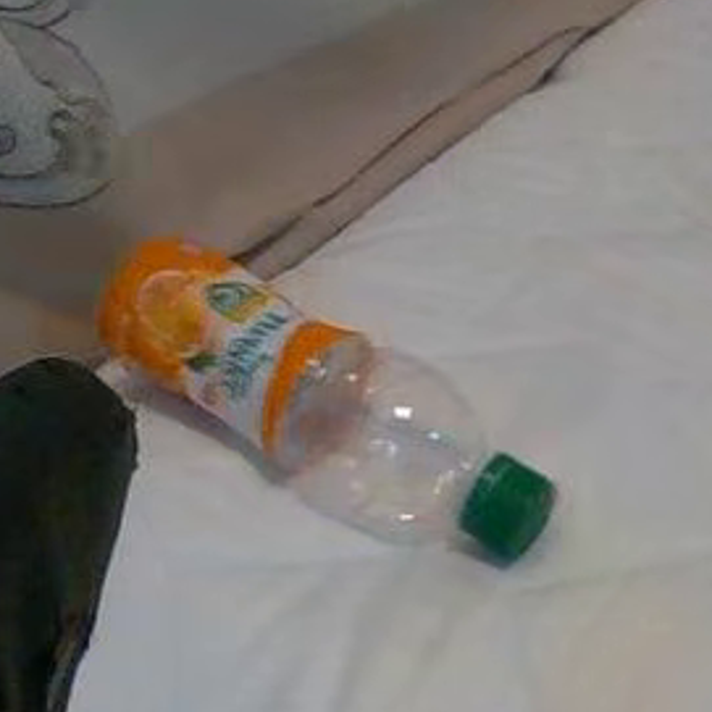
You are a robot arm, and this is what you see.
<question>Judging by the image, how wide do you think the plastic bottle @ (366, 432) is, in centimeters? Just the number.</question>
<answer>5.6</answer>
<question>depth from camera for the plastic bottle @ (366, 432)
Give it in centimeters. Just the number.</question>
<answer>36.2</answer>
